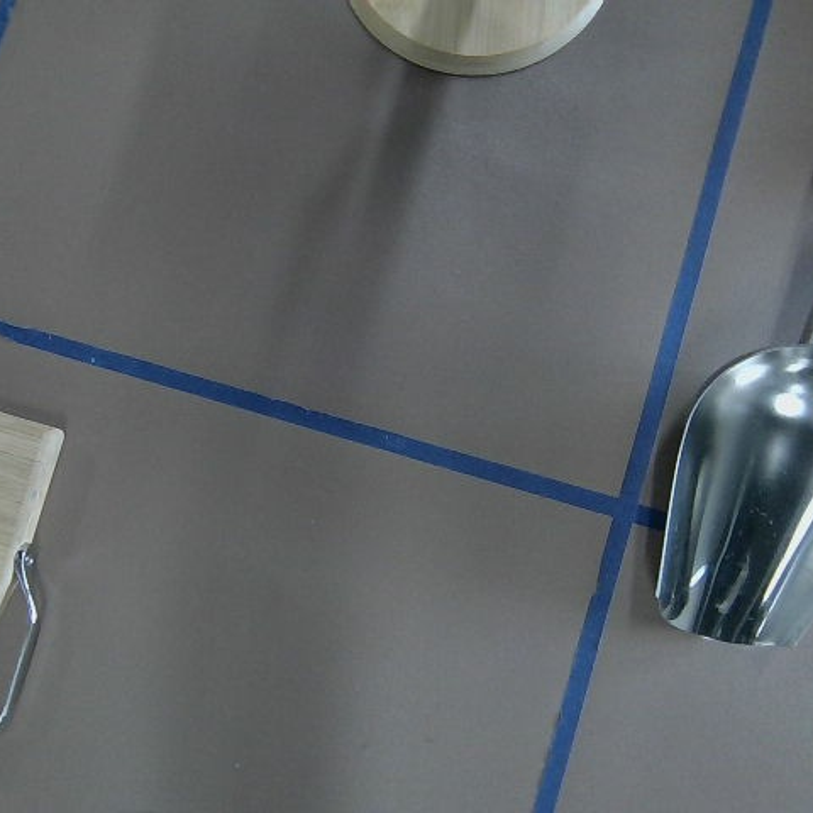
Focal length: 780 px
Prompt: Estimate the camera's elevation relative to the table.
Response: 40.9 cm

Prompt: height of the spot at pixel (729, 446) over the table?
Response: 3.5 cm

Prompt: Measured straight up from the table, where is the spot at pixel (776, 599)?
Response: 2.6 cm

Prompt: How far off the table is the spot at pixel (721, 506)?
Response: 2.7 cm

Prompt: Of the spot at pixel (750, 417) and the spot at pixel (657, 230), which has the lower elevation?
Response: The spot at pixel (657, 230)

